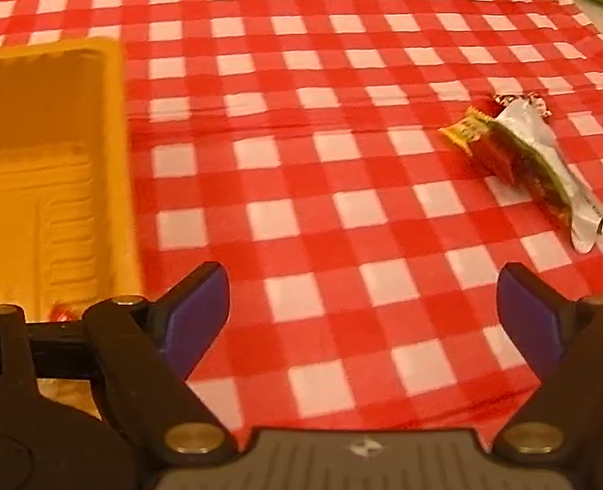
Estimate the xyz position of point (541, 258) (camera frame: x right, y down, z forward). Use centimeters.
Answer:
(15.3, 1.3, 35.0)

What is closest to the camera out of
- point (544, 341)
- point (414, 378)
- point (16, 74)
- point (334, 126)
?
point (544, 341)

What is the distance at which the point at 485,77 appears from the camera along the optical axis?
465 mm

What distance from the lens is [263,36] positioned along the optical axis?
1.561ft

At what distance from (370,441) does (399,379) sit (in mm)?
236

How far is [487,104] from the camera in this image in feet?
1.445

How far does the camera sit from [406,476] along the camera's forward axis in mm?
60

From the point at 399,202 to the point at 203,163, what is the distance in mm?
131

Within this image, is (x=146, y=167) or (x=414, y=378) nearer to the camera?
(x=414, y=378)

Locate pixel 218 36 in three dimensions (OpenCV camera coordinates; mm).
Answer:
(-74, -177, 471)

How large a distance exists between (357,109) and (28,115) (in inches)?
9.41

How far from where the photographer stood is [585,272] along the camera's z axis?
0.344 metres

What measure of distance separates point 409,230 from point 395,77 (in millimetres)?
163

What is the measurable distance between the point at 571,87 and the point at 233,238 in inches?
13.44

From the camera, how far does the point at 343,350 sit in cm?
30.3

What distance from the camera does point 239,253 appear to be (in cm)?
33.5

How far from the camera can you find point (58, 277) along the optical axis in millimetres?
308

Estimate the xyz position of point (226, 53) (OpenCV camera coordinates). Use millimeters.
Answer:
(-64, -155, 455)

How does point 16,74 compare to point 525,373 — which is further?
point 16,74

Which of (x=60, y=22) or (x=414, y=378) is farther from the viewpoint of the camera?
(x=60, y=22)

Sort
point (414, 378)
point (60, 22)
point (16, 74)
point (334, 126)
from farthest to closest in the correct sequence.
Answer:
point (60, 22)
point (334, 126)
point (16, 74)
point (414, 378)

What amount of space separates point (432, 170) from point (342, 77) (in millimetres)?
117

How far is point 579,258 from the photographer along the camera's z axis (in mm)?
351
